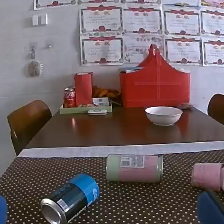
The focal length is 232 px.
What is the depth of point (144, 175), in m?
0.539
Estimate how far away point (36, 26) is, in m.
1.443
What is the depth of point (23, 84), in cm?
155.9
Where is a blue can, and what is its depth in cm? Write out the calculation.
Location: (71, 203)
Opposite edges: (60, 186), (80, 214)
Span in the image = √((80 − 60)² + (214 − 186)²) = 34 px
Physical span ≈ 6.6 cm
Distance from the camera = focal length × physical span / span in the image = 232 × 6.6 / 34 = 45.0 cm
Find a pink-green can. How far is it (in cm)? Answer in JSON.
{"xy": [133, 168], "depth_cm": 54.2}
